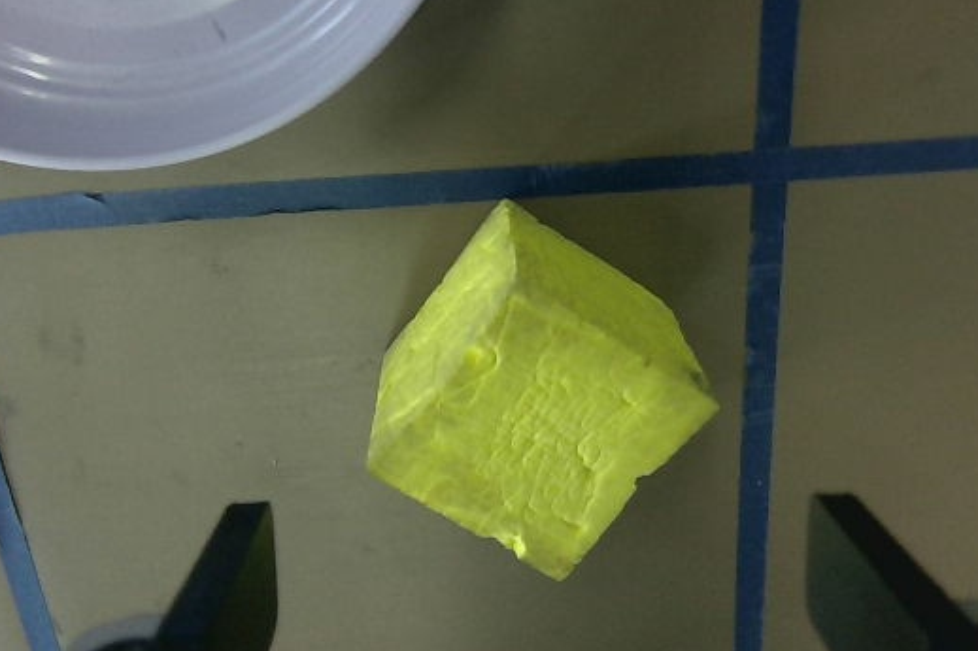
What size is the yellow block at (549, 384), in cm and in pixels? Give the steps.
Actual span ≈ 8.2 cm
Endpoints: (449, 518), (629, 278)
Apparent span = √((629 − 449)² + (518 − 278)²) = 300 px
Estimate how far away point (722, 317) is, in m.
0.258
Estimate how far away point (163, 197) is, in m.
0.245
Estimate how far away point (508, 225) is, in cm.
22.3
